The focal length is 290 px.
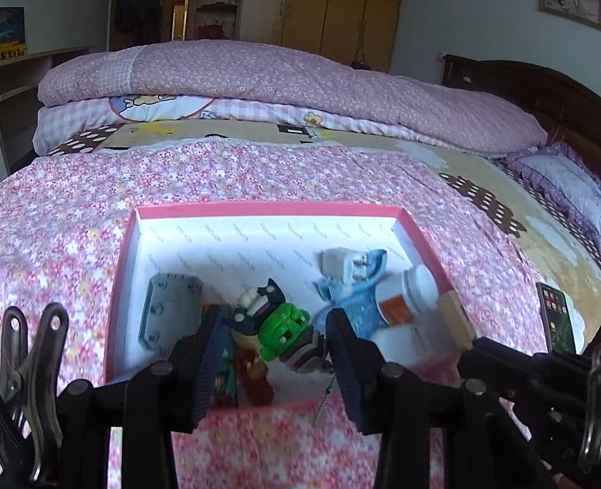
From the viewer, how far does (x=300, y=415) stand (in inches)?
6.83

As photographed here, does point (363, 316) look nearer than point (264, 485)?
No

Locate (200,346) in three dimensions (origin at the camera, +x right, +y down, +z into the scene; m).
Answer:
(-0.033, 0.034, 0.088)

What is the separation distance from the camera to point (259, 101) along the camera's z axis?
0.666 metres

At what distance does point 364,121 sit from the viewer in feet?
2.514

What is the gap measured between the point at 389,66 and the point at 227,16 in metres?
1.771

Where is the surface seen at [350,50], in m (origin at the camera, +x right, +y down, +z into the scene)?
(0.559, -1.955, 2.429)

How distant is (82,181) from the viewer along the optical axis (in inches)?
12.44

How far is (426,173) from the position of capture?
55.6 centimetres

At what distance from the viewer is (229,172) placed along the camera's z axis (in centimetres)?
38.9

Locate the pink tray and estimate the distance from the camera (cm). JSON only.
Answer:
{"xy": [267, 210], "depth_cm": 27.2}

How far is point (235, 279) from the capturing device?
0.236m

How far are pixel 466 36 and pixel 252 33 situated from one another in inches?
74.36

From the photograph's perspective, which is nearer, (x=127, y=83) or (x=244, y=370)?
(x=244, y=370)

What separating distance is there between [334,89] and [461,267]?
1.948 feet

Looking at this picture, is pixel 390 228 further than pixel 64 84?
No

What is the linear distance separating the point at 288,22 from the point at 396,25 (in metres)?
1.176

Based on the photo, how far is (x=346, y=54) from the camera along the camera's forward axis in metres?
2.455
